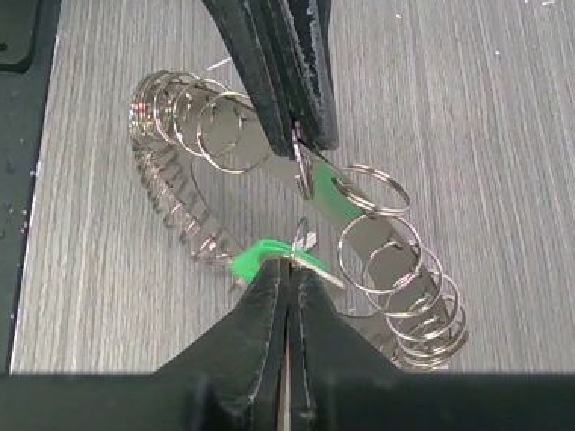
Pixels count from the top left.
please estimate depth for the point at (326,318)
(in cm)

Roughly 10cm.

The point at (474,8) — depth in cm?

Roughly 41cm.

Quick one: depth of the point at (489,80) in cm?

Roughly 39cm.

